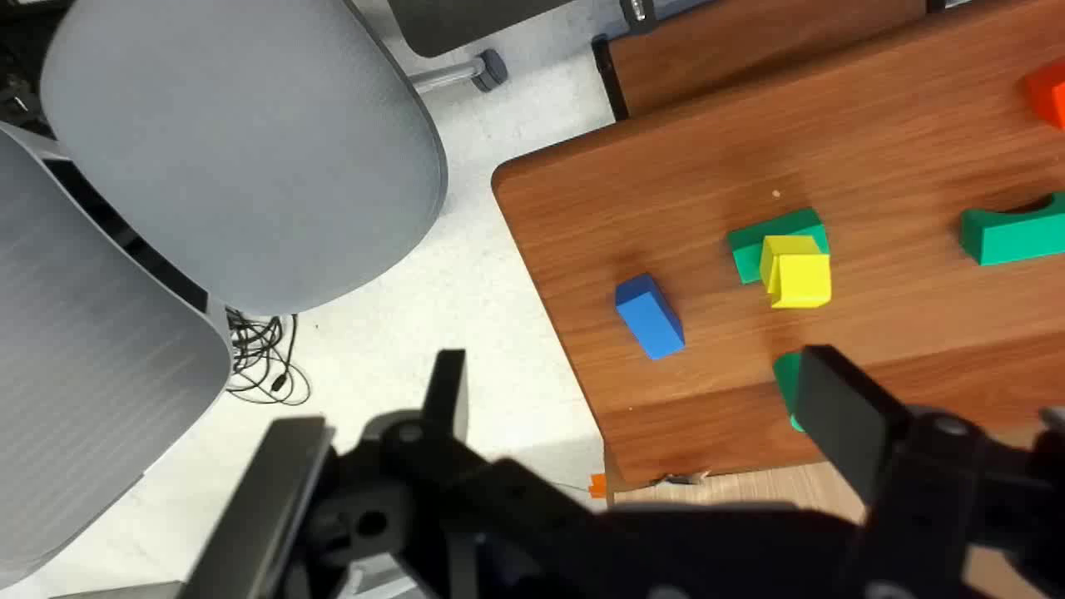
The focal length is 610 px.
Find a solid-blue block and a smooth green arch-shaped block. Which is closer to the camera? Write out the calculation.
Solid-blue block: pixel (649, 317), depth ≈ 46.4 cm
Smooth green arch-shaped block: pixel (1003, 238), depth ≈ 40.3 cm
Compare the depths: 40.3 < 46.4
Closer to the camera: smooth green arch-shaped block
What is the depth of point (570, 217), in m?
0.46
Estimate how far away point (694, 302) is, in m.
0.49
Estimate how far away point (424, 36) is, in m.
0.44
